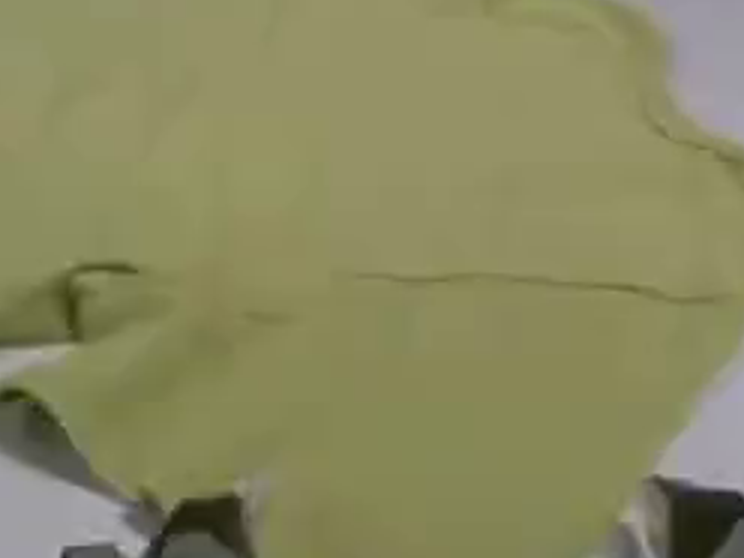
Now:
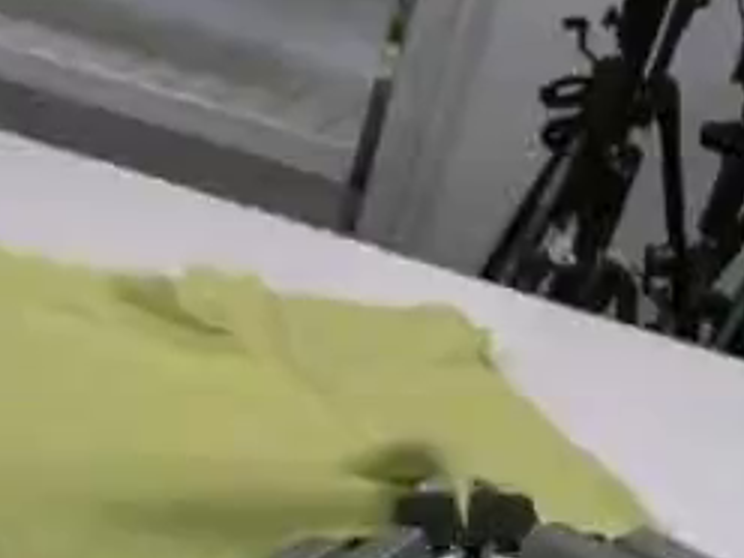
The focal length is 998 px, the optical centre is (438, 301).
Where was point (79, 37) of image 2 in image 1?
out of view
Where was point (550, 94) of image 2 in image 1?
out of view
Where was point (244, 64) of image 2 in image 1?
out of view
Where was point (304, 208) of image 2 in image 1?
out of view
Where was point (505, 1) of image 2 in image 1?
out of view
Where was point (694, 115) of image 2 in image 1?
out of view
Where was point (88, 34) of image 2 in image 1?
out of view
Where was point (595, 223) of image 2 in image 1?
out of view
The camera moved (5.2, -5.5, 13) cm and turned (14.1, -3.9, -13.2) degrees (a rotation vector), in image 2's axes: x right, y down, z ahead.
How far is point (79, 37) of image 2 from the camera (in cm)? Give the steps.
Same point in image 1: out of view, so can't triangulate
Depth by eye ≈ 118.3 cm
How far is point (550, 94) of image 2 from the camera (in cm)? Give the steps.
Same point in image 1: out of view, so can't triangulate
Depth by eye ≈ 128.1 cm
